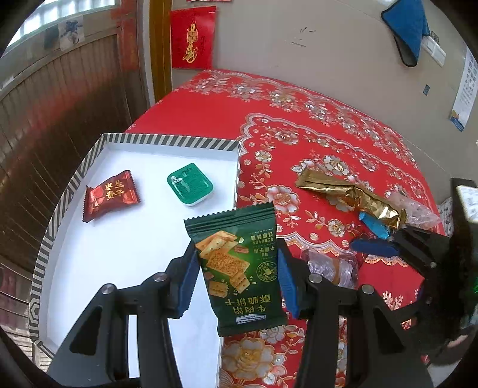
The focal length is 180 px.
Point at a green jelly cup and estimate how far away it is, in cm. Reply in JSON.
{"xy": [190, 184], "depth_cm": 21.0}
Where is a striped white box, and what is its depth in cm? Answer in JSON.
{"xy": [167, 140], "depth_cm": 23.5}
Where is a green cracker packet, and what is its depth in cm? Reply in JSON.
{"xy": [239, 266], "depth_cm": 10.3}
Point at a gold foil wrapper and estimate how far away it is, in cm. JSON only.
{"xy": [349, 194], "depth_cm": 22.2}
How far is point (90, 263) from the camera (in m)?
0.151
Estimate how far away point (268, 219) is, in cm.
10.4
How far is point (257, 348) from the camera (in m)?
0.133
